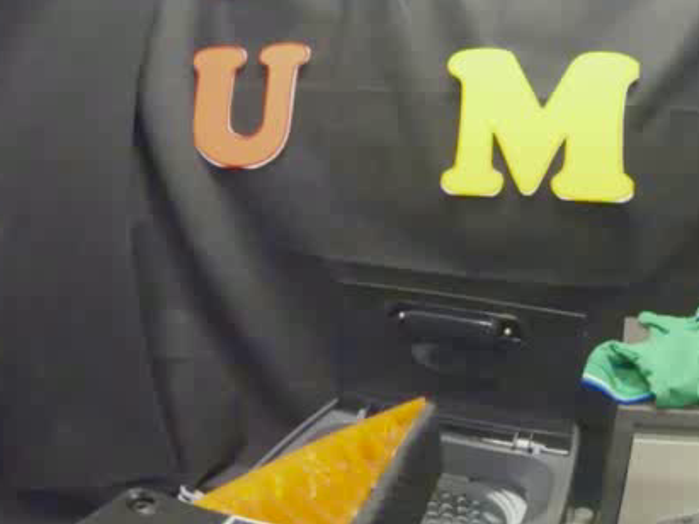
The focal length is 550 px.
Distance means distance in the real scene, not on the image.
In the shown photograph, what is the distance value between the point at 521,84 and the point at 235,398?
1099 millimetres

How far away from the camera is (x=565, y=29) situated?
2.892ft

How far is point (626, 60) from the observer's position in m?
0.84

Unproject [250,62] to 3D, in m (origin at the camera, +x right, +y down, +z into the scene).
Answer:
(-0.266, -0.500, 1.192)

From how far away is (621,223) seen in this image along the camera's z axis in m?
0.90

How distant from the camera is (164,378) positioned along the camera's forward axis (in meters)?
1.43

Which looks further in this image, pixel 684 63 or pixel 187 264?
pixel 187 264

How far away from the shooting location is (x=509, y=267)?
101.0cm

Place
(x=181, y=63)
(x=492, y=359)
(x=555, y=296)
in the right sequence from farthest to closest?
(x=181, y=63) → (x=555, y=296) → (x=492, y=359)

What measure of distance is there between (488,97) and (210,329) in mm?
927

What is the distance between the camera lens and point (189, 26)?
4.125ft

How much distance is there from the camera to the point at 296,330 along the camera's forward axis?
1247 mm

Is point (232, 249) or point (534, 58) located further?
point (232, 249)

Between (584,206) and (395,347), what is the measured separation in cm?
46.4

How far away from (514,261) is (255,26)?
85.0cm

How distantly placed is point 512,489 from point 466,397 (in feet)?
0.56

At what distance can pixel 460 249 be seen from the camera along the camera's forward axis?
41.16 inches

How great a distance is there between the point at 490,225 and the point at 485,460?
510mm

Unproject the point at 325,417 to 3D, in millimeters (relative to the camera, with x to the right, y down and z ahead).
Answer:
(-55, 267, 813)

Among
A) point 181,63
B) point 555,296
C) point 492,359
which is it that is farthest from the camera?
point 181,63

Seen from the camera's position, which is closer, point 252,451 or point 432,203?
point 432,203

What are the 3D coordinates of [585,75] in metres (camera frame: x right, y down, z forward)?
(0.415, -0.393, 0.878)

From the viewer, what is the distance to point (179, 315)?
4.501 ft
